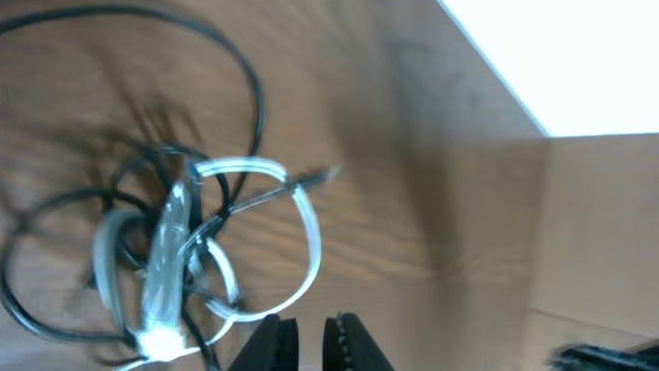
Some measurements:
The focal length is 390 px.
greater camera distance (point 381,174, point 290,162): point 381,174
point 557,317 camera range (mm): 865
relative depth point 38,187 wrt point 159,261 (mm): -37
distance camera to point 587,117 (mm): 808
